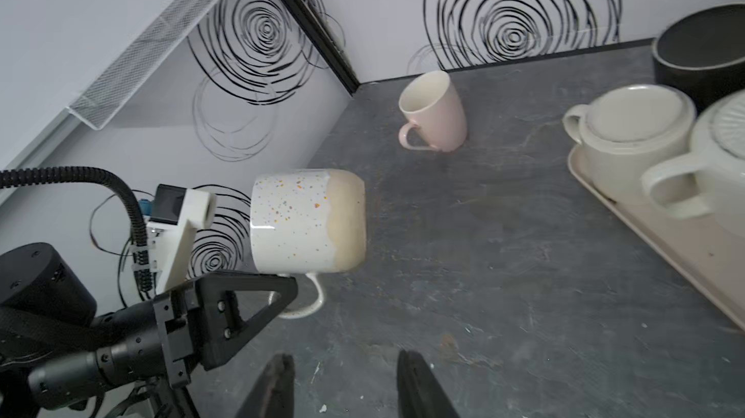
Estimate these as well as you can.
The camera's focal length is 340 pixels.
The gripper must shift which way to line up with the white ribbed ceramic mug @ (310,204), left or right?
Left.

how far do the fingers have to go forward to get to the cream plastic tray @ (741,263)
About 14.9cm.

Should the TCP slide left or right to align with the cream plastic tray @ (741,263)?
Right.

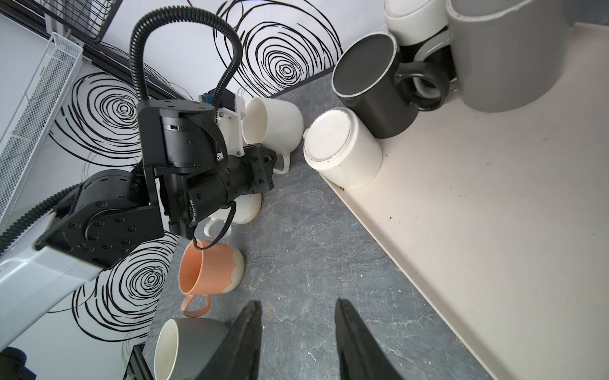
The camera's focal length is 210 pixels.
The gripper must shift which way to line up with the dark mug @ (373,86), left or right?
Right.

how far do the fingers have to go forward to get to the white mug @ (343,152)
About 17.8cm.

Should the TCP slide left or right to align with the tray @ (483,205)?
Right.

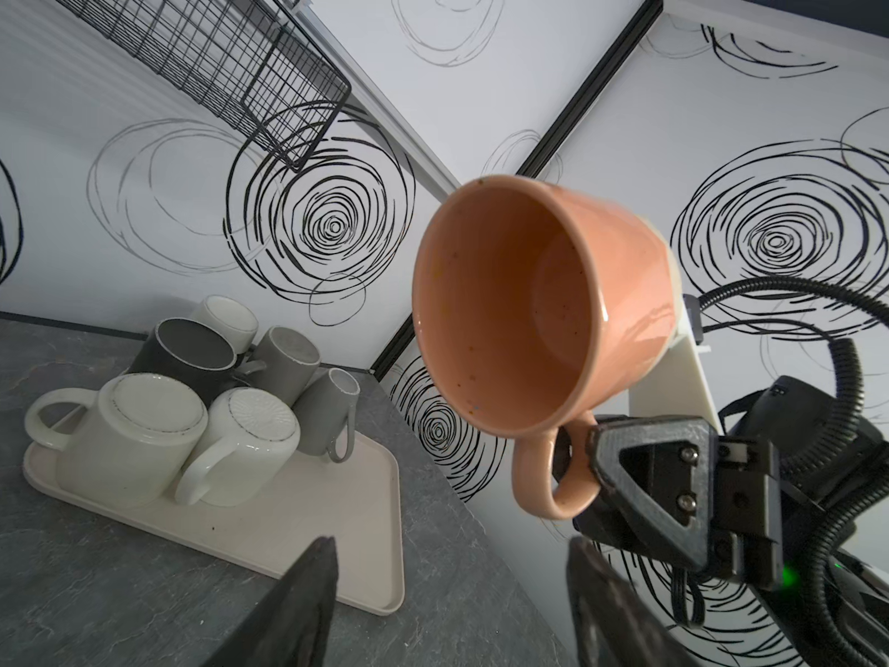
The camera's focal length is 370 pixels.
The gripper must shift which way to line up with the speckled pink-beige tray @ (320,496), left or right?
Left.

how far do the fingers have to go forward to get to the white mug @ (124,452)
About 17.1cm.

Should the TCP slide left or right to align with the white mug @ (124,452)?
Left.

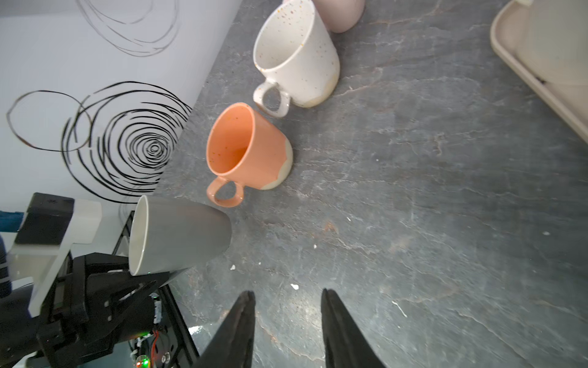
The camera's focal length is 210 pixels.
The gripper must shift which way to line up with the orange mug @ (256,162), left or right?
Left.

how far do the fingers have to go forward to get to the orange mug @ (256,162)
About 16.4cm.

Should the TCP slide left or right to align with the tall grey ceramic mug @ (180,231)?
Left.

